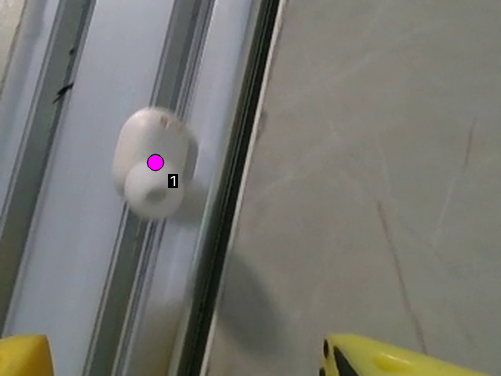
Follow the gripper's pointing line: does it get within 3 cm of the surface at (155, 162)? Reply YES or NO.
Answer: YES
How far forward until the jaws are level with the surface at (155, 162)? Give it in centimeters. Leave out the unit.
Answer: 3.8
